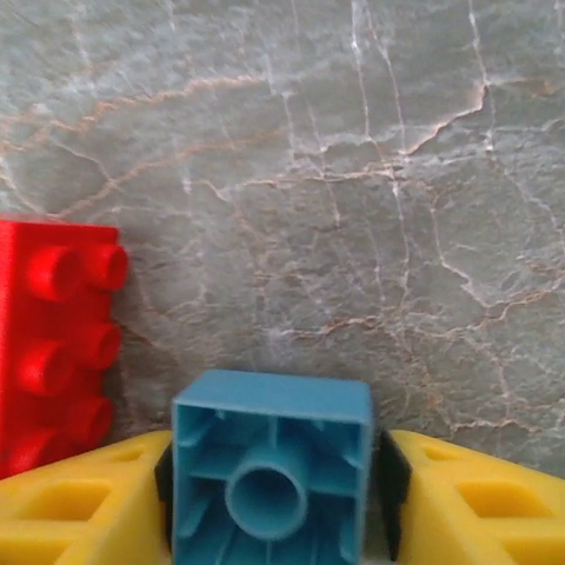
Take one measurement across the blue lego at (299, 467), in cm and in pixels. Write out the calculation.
Real size ≈ 3.1 cm
Opposite edges: (172, 466), (369, 469)
Apparent size = √((369 − 172)² + (469 − 466)²) = 197 px
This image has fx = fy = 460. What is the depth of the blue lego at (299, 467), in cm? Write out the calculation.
Depth = focal length × real size / apparent size = 460 × 3.1 / 197 = 7.2 cm
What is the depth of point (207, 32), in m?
0.092
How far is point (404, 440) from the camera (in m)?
0.084
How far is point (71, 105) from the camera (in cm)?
9.8
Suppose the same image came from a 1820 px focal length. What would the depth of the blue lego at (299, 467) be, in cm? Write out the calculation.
Depth = focal length × real size / apparent size = 1820 × 3.1 / 197 = 28.6 cm
